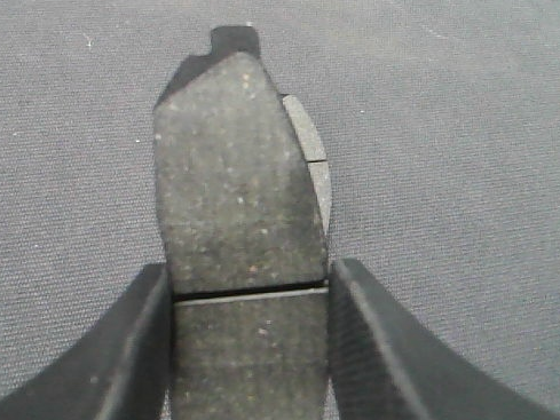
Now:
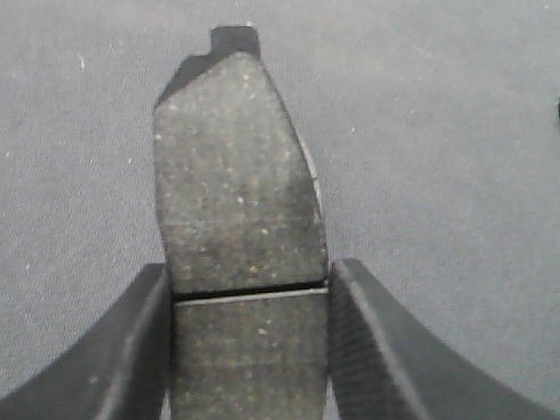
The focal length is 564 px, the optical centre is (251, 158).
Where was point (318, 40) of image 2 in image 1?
[328, 21]
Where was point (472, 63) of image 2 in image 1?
[484, 44]
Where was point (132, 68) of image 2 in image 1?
[139, 48]
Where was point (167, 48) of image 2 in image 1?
[175, 28]
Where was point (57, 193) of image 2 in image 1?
[65, 173]
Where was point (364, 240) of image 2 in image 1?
[373, 222]
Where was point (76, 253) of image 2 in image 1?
[84, 232]
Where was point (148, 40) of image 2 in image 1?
[155, 20]
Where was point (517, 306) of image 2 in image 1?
[527, 288]
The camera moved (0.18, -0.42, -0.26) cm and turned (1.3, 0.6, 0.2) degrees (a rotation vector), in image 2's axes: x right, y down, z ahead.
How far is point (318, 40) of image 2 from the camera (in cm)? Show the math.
Match in image 1: (328, 21)
Lens distortion: small
Corrected for the turn = (328, 21) rotated by (-1.3, -0.6, -0.2) degrees = (321, 34)
Parallax in y = 34 - 40 = -6 px, too small to triangulate
Depth ≈ 42.2 cm
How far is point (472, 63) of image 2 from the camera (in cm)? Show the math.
Match in image 1: (484, 44)
Lens distortion: small
Corrected for the turn = (484, 44) rotated by (-1.3, -0.6, -0.2) degrees = (476, 57)
Parallax in y = 57 - 63 = -6 px, too small to triangulate
Depth ≈ 43.7 cm
